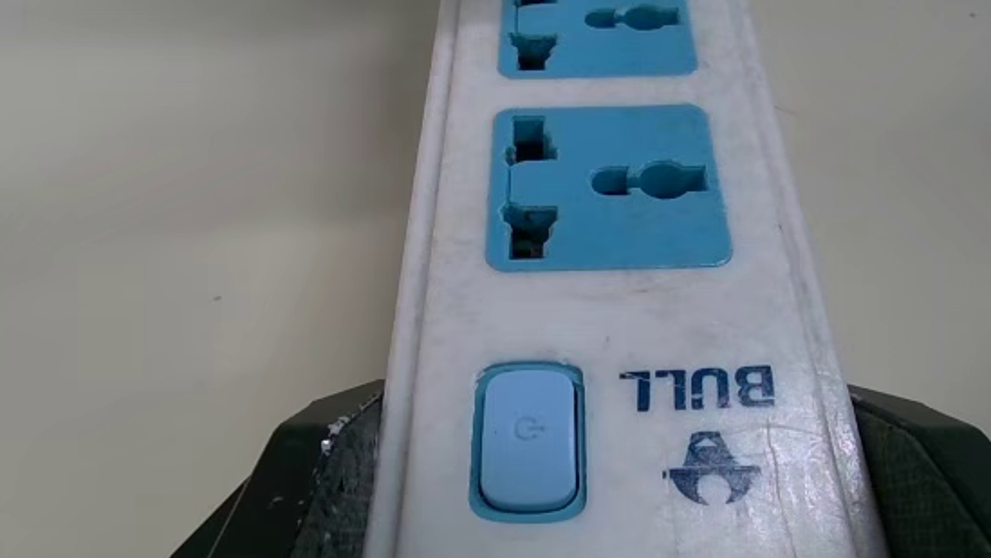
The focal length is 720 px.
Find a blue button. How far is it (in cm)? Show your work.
Pixel: (529, 441)
Edge pixels: (481, 440), (576, 440)
Size in the image = 576 − 481 = 95 px
Physical size ≈ 1.1 cm
Depth = focal length × physical size / size in the image = 720 × 1.1 / 95 = 8.3 cm
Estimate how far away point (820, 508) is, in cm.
7.5
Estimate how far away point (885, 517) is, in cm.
7.6
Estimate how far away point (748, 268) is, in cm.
9.0
